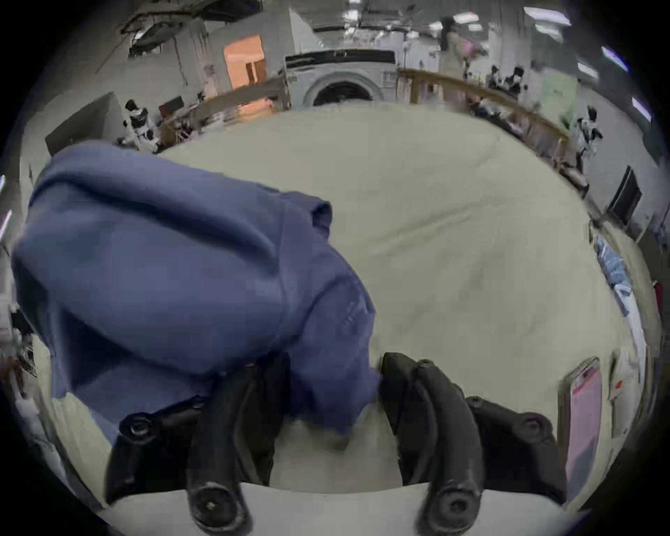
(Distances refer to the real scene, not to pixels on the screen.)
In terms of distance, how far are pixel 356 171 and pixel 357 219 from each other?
0.08 metres

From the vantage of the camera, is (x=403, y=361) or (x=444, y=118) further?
(x=444, y=118)

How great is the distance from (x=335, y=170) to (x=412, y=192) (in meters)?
0.09

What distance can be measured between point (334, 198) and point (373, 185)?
0.148 feet

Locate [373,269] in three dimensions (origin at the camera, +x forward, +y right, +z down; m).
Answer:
(0.131, 0.026, 0.001)

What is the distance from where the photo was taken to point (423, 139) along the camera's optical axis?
10.58 inches

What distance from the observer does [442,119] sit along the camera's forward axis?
381 mm

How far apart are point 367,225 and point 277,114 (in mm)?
635

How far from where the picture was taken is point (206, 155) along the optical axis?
34.2 centimetres

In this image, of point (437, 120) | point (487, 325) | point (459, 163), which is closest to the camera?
point (487, 325)

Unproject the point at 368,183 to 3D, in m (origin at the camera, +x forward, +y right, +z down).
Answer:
(0.191, 0.035, -0.087)

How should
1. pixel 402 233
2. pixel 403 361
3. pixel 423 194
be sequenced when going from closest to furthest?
pixel 403 361, pixel 402 233, pixel 423 194

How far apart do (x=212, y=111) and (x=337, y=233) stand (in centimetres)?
156.3

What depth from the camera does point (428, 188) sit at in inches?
7.19

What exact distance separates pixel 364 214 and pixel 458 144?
282 millimetres

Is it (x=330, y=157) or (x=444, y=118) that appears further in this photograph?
(x=444, y=118)

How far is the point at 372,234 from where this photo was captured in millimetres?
149

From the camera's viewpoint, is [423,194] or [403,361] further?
[423,194]

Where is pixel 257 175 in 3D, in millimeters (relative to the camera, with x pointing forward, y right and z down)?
(225, -100, -119)

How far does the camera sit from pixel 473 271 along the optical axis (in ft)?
0.41

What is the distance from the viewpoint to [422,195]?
0.18 meters

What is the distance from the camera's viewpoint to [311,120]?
0.38m

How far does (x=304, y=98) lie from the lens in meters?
0.83
